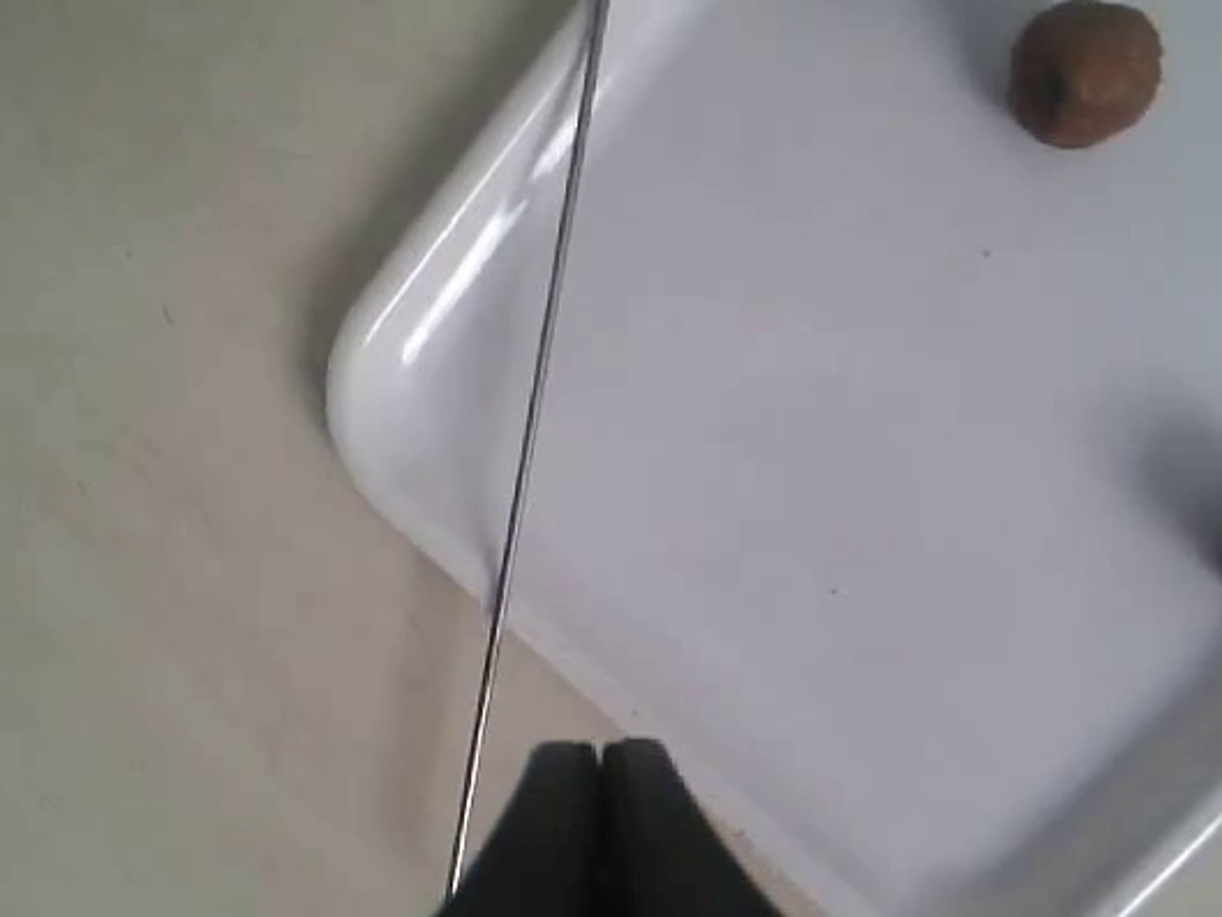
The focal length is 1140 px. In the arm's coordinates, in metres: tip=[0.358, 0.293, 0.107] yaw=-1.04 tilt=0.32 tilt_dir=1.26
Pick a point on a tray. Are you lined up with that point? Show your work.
Tray: pixel (927, 393)
Spot straight below the gripper: (710, 609)
Error right in the picture ~ 0.041 m
Error up in the picture ~ 0.046 m
Picture right, in the arm's axes = (cos(yaw), sin(yaw)) = (cos(-1.04), sin(-1.04)) = (0.506, -0.862)
Picture up, in the arm's axes = (-sin(yaw), cos(yaw)) = (0.862, 0.506)
Move = error right * picture right + error up * picture up = 0.041 * (0.506, -0.862) + 0.046 * (0.862, 0.506) = (0.060, -0.012) m
Goal = tip + move = (0.358, 0.293) + (0.060, -0.012) = (0.418, 0.281) m
Length of the move = sqrt(0.060**2 + (-0.012)**2) = 0.061 m
Lined up (within 0.02 m)? 0.061 >= 0.02, so no
